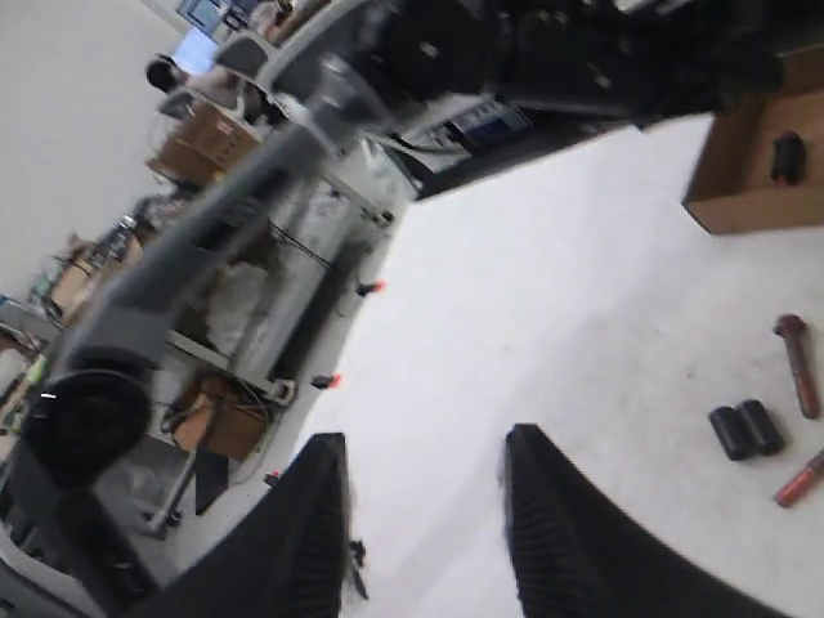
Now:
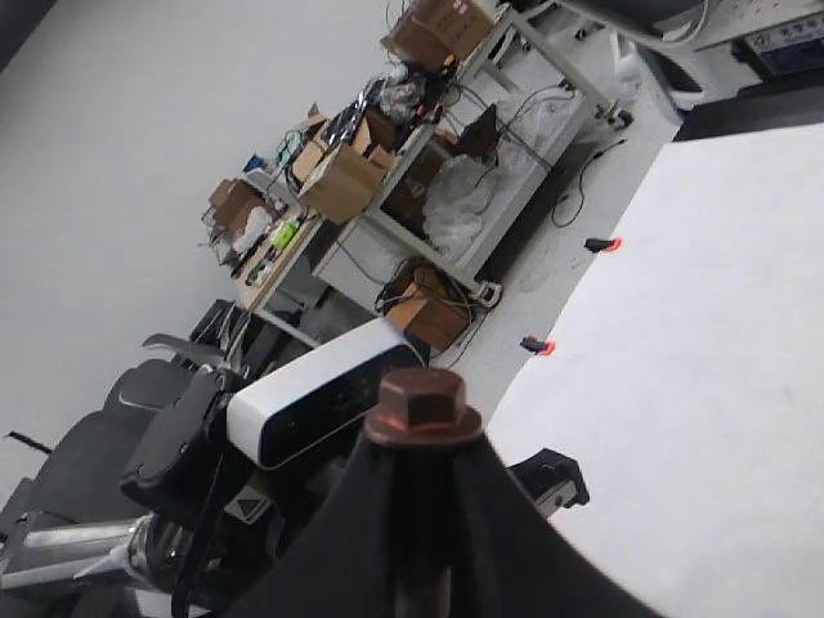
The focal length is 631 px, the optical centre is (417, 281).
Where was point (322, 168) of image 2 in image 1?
[89, 286]
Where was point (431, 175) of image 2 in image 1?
[212, 286]
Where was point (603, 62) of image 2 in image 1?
[360, 167]
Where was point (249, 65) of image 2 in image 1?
out of view
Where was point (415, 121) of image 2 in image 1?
hidden
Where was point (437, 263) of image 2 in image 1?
[226, 369]
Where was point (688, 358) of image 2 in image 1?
[446, 351]
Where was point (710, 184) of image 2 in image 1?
[444, 228]
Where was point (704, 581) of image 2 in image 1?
[479, 502]
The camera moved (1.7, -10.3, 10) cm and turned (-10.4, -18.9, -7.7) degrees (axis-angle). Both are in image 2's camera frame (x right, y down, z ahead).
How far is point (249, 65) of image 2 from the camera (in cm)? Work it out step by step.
In image 1: out of view, so can't triangulate
Estimated depth ≈ 401.9 cm
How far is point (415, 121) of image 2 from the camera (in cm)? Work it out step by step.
In image 1: hidden, so can't triangulate
Estimated depth ≈ 260.9 cm
